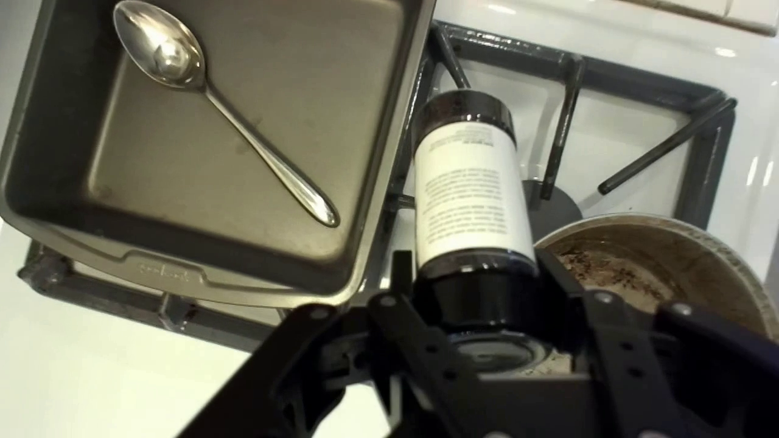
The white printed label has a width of 4 cm.
